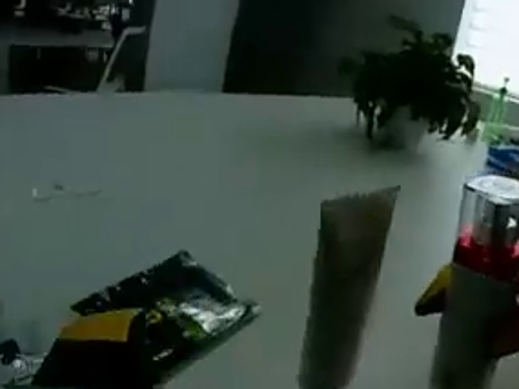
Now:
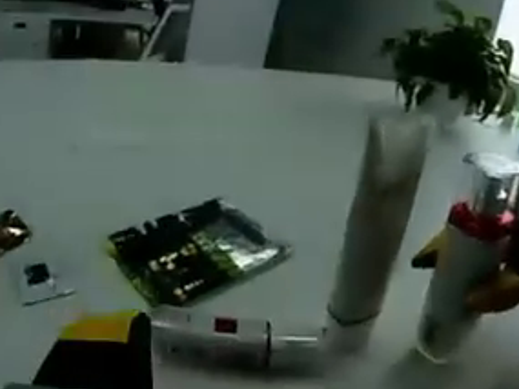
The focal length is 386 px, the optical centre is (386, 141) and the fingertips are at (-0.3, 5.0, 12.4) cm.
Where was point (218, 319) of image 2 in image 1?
out of view
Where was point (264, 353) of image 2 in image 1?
out of view
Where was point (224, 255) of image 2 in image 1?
[190, 320]
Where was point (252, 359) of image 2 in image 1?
out of view
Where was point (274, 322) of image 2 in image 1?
out of view
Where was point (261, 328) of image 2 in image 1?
out of view
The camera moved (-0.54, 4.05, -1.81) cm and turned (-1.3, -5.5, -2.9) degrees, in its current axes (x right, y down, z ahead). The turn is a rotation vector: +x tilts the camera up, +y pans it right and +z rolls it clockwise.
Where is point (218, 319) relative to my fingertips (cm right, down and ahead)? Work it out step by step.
In image 1: out of view, so can't triangulate
Estimated depth ~ 22.2 cm
Right of the camera ~ -11.3 cm
Down from the camera ~ 12.0 cm
From the fingertips = (right, down, depth) - fingertips = (-11.3, 12.0, 22.2) - (-0.3, 5.0, 12.4) = (-11.0, 7.0, 9.8) cm
Would the fingertips close on that exact spot? no
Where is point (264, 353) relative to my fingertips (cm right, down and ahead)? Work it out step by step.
In image 1: out of view, so can't triangulate
Estimated depth ~ 21.7 cm
Right of the camera ~ -8.0 cm
Down from the camera ~ 14.0 cm
From the fingertips = (right, down, depth) - fingertips = (-8.0, 14.0, 21.7) - (-0.3, 5.0, 12.4) = (-7.7, 9.0, 9.3) cm
Would the fingertips close on that exact spot? no
